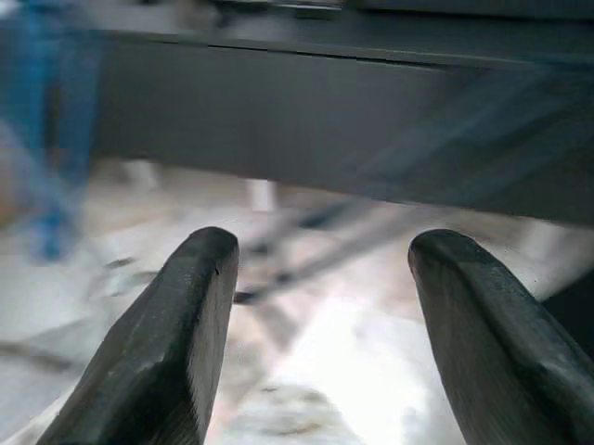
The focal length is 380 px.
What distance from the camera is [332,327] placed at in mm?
894

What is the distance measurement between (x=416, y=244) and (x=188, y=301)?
6.2 cm

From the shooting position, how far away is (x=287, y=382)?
82.4 centimetres

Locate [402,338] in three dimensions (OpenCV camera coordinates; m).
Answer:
(0.238, 0.271, 0.868)

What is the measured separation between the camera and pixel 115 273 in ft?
2.141

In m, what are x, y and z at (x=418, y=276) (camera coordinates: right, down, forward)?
(0.031, 0.015, 0.099)

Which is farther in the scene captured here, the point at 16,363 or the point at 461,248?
the point at 16,363

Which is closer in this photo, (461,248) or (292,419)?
(461,248)

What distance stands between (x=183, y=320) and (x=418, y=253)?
62 mm

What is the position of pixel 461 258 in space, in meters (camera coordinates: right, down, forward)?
(0.034, 0.008, 0.079)

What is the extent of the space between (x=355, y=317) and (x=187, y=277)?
0.880m

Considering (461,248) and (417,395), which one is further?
(417,395)

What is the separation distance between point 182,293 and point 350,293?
909 millimetres

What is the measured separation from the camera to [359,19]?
755 mm

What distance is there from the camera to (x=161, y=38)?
0.775m

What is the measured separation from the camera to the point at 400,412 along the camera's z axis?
0.776 meters

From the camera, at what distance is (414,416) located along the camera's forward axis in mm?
770

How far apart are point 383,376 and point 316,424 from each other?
175 millimetres

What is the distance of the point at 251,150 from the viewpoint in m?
0.863

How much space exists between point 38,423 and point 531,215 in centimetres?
113.5

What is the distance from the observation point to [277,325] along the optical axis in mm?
905
